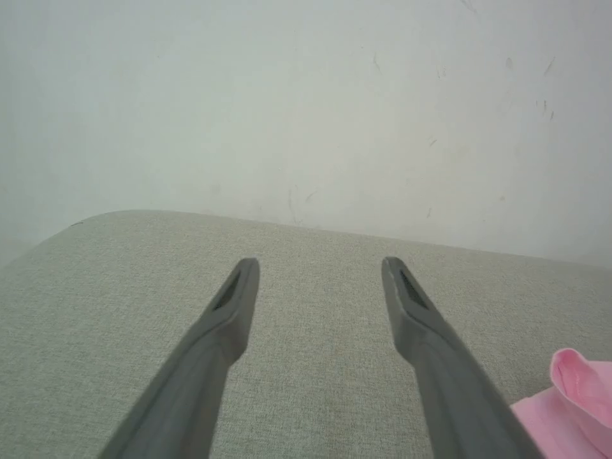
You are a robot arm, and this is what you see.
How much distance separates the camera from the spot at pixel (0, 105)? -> 56.2cm
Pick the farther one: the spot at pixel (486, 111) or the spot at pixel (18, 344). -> the spot at pixel (486, 111)
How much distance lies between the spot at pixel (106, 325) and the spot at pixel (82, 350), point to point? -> 2.5cm
